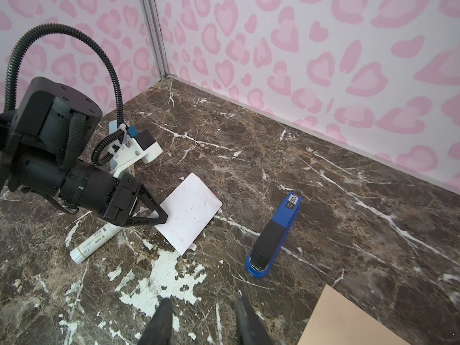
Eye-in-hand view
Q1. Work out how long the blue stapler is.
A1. 152 millimetres

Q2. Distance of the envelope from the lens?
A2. 267 millimetres

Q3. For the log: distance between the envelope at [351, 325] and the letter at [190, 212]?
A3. 277 millimetres

